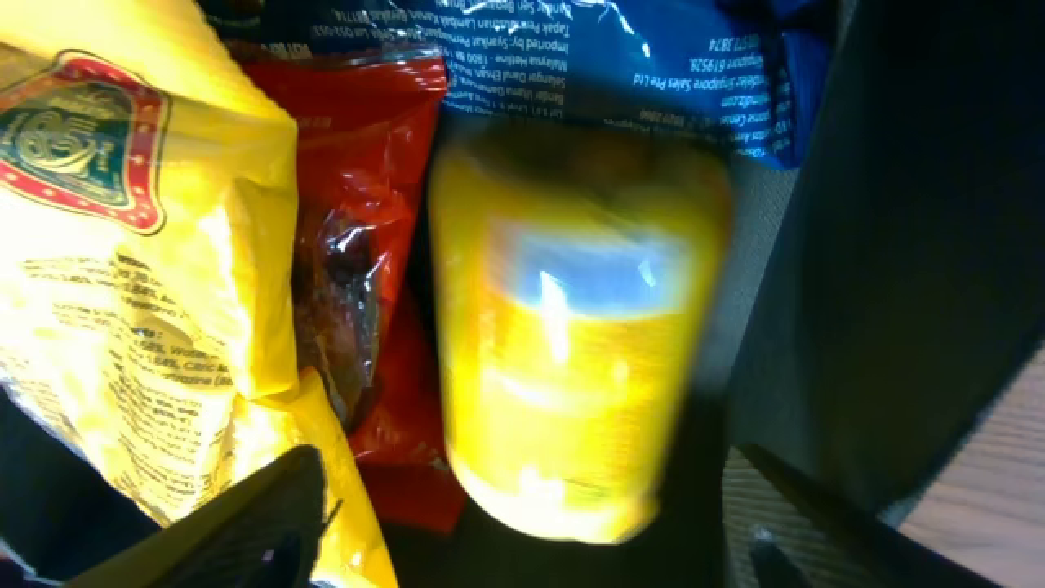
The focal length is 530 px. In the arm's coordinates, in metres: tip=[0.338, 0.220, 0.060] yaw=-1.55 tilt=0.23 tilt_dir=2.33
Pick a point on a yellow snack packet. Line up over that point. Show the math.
Yellow snack packet: at (151, 195)
Going straight down, the gripper lands at: (531, 417)
Gap right in the image ≈ -0.045 m
Gap up in the image ≈ 0.055 m
Image right, in the arm's axes = (cos(yaw), sin(yaw)) = (cos(-1.55), sin(-1.55)) = (0.021, -1.000)
Image up, in the arm's axes = (-sin(yaw), cos(yaw)) = (1.000, 0.021)
Move = gap right × image right + gap up × image up = -0.045 × (0.021, -1.000) + 0.055 × (1.000, 0.021) = (0.054, 0.046) m
New position = tip + move = (0.338, 0.220) + (0.054, 0.046) = (0.392, 0.266) m
Length of the move = √(0.054² + 0.046²) = 0.071 m
Lined up already (within 0.02 m)? 0.071 ≥ 0.02, so no
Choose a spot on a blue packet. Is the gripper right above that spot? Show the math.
Blue packet: at (702, 71)
Going straight down, the gripper lands at: (531, 417)
Gap right in the image ≈ 0.024 m
Gap up in the image ≈ 0.065 m
Image right, in the arm's axes = (cos(yaw), sin(yaw)) = (cos(-1.55), sin(-1.55)) = (0.021, -1.000)
Image up, in the arm's axes = (-sin(yaw), cos(yaw)) = (1.000, 0.021)
Move = gap right × image right + gap up × image up = 0.024 × (0.021, -1.000) + 0.065 × (1.000, 0.021) = (0.066, -0.023) m
New position = tip + move = (0.338, 0.220) + (0.066, -0.023) = (0.404, 0.197) m
Length of the move = √(0.066² + (-0.023)²) = 0.070 m
Lined up (within 0.02 m)? 0.070 ≥ 0.02, so no
